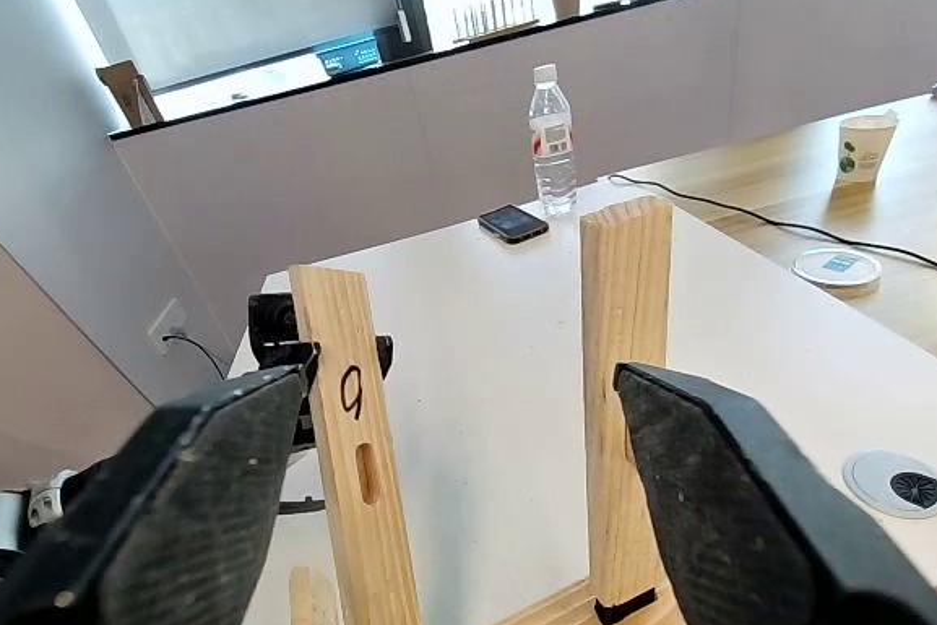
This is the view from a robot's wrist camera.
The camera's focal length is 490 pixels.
1. What length does the paper cup at column 866, row 135 have? (in centimeters)
About 9.4 cm
